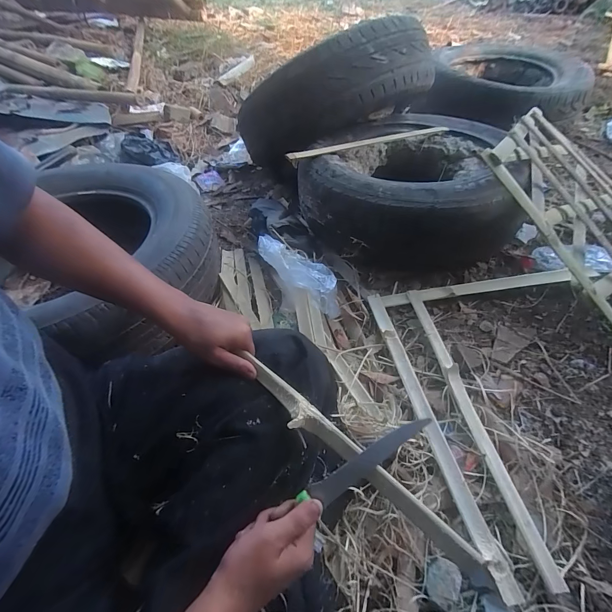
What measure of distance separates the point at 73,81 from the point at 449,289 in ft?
6.17

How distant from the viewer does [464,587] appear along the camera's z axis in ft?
1.35

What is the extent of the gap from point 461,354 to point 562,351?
0.21 meters

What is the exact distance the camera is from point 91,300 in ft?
1.60

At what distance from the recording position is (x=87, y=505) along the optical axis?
0.35m

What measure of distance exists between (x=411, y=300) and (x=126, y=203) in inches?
28.00

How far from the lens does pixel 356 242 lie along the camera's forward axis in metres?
0.68

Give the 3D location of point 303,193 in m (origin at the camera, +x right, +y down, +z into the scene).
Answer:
(-0.006, -0.284, 0.805)

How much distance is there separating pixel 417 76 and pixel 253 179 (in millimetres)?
613

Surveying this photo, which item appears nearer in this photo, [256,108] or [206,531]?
[206,531]

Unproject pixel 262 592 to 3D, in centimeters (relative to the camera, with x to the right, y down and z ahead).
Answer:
(-3.7, 24.3, 26.9)

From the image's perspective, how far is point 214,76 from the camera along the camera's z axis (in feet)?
5.37

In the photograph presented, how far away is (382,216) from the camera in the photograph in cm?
66.7

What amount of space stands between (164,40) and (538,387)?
2418 mm

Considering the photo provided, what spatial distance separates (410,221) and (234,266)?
16.36 inches

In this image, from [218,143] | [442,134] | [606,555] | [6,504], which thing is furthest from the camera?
[218,143]

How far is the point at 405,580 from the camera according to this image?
396mm

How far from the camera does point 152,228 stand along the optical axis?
2.134ft

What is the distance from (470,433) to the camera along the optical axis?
0.51m

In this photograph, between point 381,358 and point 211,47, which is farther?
point 211,47

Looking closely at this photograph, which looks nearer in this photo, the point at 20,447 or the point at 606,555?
the point at 20,447

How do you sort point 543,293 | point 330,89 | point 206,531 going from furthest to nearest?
point 330,89, point 543,293, point 206,531

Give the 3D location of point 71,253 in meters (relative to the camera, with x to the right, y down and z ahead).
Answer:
(-0.256, -0.057, 0.346)
